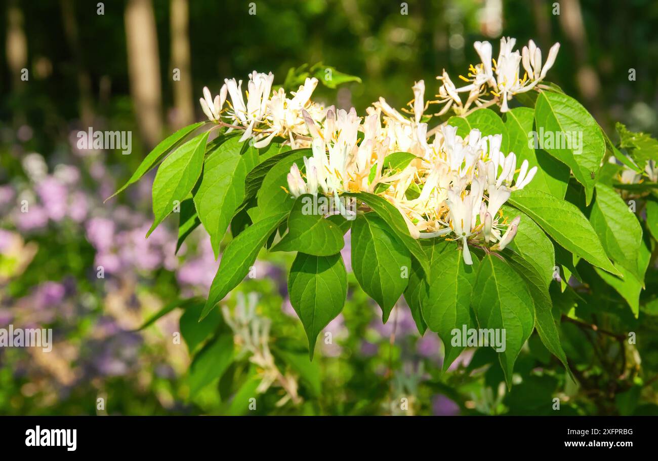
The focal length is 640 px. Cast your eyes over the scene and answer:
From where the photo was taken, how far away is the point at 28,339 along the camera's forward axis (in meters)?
3.73

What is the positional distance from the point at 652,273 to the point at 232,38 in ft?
75.4

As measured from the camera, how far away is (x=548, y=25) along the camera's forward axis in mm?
11414

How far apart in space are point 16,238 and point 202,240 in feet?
5.22

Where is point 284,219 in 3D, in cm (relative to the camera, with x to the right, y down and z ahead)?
(-7, -2, 100)

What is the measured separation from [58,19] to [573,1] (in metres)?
20.5

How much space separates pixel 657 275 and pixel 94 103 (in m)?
19.8

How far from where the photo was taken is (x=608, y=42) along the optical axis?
1859 cm

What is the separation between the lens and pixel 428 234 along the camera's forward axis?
1003mm

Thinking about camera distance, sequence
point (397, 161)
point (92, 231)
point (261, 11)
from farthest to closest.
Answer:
point (261, 11) > point (92, 231) > point (397, 161)

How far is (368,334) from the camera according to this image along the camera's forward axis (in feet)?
13.5

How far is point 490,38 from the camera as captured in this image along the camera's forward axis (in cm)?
2000

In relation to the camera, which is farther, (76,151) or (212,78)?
(212,78)

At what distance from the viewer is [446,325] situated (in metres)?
0.96

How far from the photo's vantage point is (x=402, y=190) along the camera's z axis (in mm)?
1052

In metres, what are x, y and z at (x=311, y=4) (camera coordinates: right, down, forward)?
(-0.58, -7.46, 20.97)

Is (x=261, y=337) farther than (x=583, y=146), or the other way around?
(x=261, y=337)

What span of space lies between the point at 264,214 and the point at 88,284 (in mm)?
4213

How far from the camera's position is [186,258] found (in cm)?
523

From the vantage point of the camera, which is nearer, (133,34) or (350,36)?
(133,34)

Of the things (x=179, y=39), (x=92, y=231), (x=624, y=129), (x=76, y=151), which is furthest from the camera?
(x=179, y=39)

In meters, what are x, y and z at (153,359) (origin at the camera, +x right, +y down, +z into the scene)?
(-1.10, 0.81, 3.99)

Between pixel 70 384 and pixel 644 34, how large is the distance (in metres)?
23.7
